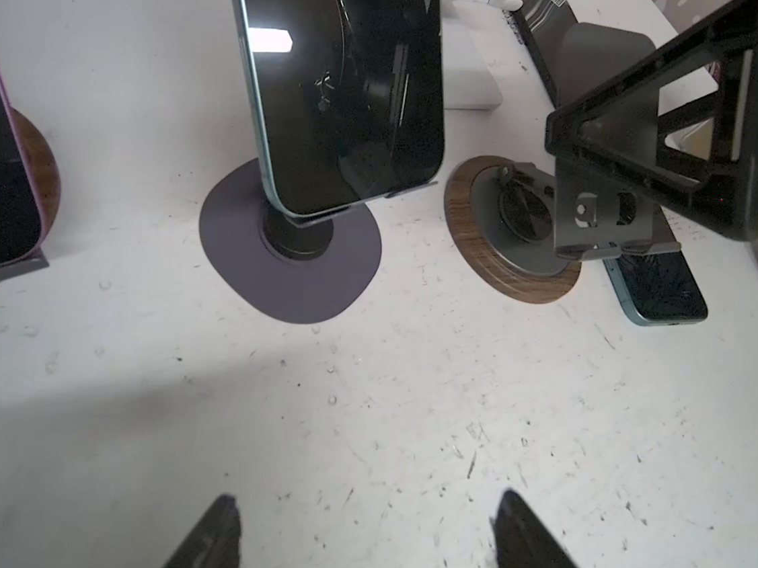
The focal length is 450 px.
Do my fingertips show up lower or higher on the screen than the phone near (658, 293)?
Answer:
lower
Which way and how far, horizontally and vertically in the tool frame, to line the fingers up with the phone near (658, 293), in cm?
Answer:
19 cm to the right, 6 cm down
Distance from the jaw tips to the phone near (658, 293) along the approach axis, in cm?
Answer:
18 cm
